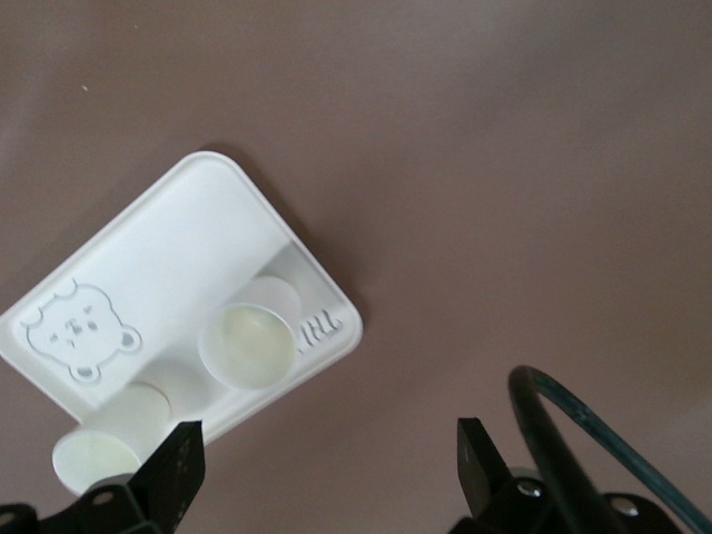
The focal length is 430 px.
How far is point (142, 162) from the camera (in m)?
0.35
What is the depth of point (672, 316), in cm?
39.7
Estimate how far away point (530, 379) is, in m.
0.15
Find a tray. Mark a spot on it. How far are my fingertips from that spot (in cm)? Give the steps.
Where the fingertips would meet: at (330, 425), depth: about 16.4 cm
Tray: at (168, 278), depth: about 38.6 cm
Ahead = object depth - fingertip depth = 38.6 - 16.4 = 22.2 cm
Right of the fingertips: about -16.0 cm
Down from the fingertips: about -5.1 cm
Straight-line distance = sqrt(ahead^2 + right^2 + down^2) = sqrt(22.2^2 + (-16.0)^2 + (-5.1)^2) = 27.8 cm
